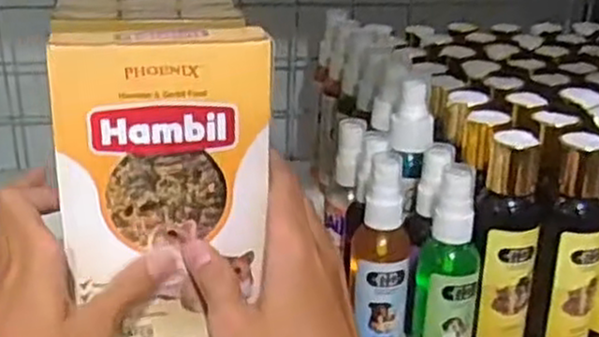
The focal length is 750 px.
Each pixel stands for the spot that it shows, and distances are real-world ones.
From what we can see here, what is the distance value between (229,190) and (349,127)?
0.110m

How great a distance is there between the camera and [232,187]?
0.396m

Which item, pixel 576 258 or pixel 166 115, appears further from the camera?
pixel 576 258

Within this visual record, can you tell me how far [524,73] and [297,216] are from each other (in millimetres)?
235

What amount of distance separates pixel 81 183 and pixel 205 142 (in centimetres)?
6.6

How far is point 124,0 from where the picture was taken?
1.595 feet

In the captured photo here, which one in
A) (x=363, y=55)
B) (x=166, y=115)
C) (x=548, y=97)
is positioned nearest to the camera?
(x=166, y=115)

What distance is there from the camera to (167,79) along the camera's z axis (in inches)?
14.60

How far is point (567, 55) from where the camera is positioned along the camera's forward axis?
1.876 ft

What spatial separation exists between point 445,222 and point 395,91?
0.340 ft

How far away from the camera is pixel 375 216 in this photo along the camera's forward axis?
0.424 metres

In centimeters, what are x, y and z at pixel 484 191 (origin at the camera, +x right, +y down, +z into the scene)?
(10.2, 1.3, 42.1)

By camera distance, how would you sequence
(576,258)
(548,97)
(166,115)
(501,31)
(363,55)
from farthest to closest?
(501,31) → (363,55) → (548,97) → (576,258) → (166,115)

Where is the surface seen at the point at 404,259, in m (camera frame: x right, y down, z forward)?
(0.061, 0.053, 0.439)

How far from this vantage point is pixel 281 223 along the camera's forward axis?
0.376 meters

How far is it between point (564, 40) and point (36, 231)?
0.442 m

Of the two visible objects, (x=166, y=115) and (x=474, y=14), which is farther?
(x=474, y=14)

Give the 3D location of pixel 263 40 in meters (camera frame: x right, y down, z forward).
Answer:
(-0.018, -0.064, 0.377)

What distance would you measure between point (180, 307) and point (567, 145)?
22.7 cm

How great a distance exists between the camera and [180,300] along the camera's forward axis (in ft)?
1.343

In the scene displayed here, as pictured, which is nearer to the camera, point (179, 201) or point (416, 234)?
point (179, 201)

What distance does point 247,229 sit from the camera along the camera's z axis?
40.3cm

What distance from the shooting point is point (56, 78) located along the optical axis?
1.187 feet
